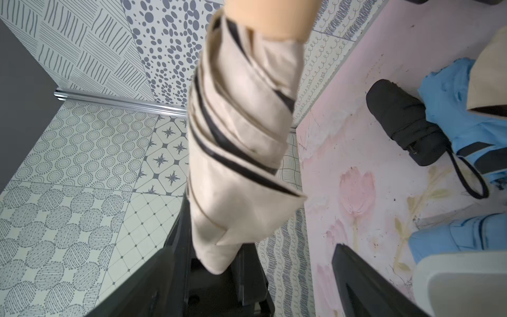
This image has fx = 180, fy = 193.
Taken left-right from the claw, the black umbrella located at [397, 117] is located 23.5 centimetres to the right.
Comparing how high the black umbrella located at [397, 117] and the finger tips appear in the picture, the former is higher.
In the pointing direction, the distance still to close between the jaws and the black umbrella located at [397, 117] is 22.0 centimetres.
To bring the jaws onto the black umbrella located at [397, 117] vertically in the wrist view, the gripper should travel 1.0 centimetres up.
